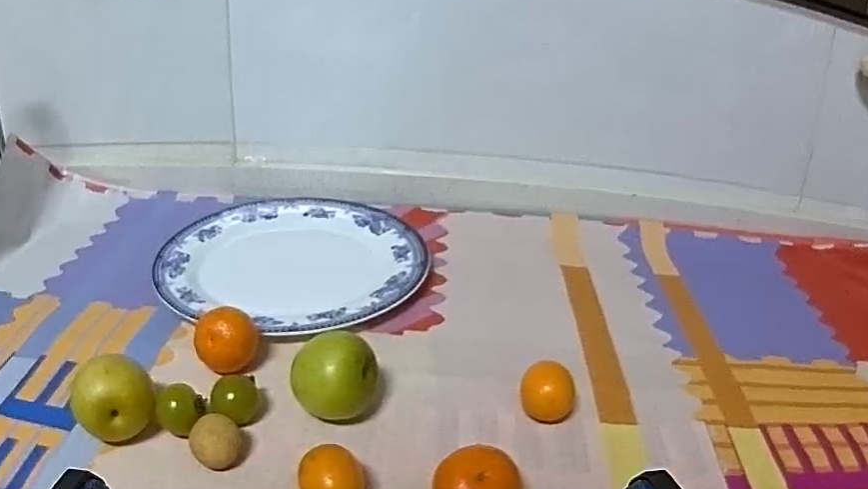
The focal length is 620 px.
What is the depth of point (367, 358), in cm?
33.3
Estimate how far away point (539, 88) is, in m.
0.52
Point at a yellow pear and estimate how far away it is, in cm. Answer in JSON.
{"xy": [112, 396], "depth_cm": 30.2}
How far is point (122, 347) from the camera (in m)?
0.40
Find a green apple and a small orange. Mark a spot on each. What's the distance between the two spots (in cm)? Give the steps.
Green apple: at (335, 376), depth ≈ 32.1 cm
Small orange: at (548, 392), depth ≈ 32.9 cm
Offset across the image ≈ 11.8 cm
Depth offset = 32.9 − 32.1 = 0.8 cm
Total distance = √(offset across the image² + depth offset²) = √(11.8² + 0.8²) = 11.8 cm
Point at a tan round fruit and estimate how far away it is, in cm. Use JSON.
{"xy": [215, 442], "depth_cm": 30.0}
